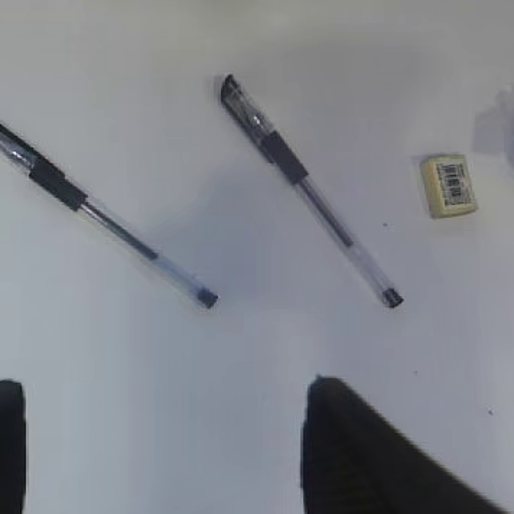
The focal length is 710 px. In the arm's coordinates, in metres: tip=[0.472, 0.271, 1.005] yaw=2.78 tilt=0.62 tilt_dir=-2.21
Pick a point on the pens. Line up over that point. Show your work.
Pens: pixel (91, 212)
Where the gripper would land: (68, 415)
Gap right in the image: about 0.008 m
Gap up in the image: about 0.098 m
Image right, in the arm's axes = (cos(yaw), sin(yaw)) = (cos(2.78), sin(2.78)) = (-0.935, 0.354)
Image up, in the arm's axes = (-sin(yaw), cos(yaw)) = (-0.354, -0.935)
Move = gap right * image right + gap up * image up = 0.008 * (-0.935, 0.354) + 0.098 * (-0.354, -0.935) = (-0.042, -0.089) m
New position = tip + move = (0.472, 0.271) + (-0.042, -0.089) = (0.430, 0.182) m
Length of the move = sqrt((-0.042)^2 + (-0.089)^2) = 0.098 m
Lined up to begin with (within 0.02 m)? 0.098 >= 0.02, so no
